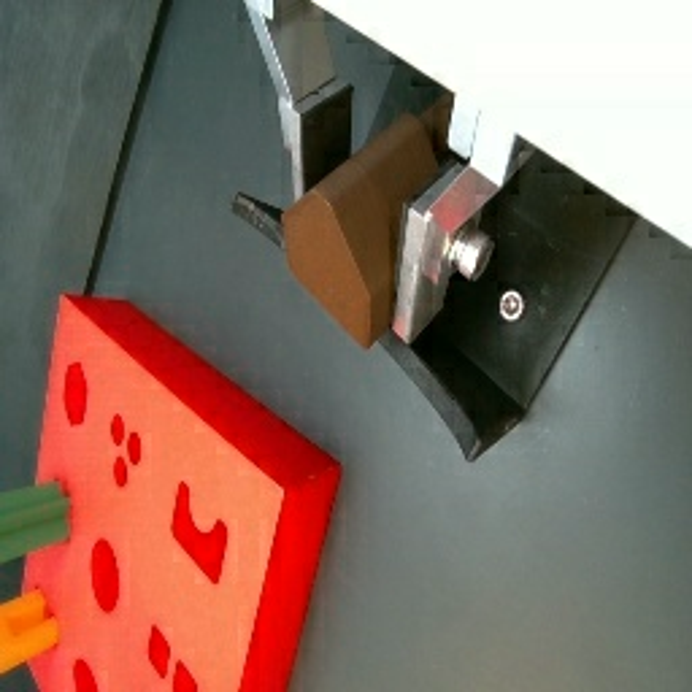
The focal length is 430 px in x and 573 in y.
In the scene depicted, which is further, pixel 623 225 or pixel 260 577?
pixel 260 577

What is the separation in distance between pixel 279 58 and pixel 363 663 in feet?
0.717

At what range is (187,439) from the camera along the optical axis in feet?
0.751

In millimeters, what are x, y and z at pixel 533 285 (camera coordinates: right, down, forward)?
(81, -20, 174)

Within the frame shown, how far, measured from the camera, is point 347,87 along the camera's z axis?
145 mm

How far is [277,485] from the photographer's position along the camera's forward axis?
0.194m

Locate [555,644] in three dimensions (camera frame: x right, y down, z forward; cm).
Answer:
(9.1, 9.3, 17.5)

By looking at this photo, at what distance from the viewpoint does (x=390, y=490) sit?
0.713 feet

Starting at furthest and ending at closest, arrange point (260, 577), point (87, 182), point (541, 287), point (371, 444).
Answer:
1. point (87, 182)
2. point (371, 444)
3. point (260, 577)
4. point (541, 287)

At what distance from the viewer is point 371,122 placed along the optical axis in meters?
0.224

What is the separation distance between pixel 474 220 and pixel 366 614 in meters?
0.174

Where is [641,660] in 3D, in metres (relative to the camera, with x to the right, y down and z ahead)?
(0.115, 0.089, 0.159)

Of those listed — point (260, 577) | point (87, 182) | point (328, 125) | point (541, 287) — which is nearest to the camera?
point (328, 125)

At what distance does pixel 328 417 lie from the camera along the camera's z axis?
239mm

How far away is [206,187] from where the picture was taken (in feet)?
0.968

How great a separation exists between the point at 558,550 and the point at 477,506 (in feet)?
0.114

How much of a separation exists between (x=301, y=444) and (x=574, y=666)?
146mm

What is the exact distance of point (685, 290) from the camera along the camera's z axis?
152 millimetres

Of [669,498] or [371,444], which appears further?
[371,444]

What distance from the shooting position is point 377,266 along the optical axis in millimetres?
131

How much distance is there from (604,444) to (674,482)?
0.023 m

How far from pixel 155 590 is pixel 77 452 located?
10.6cm
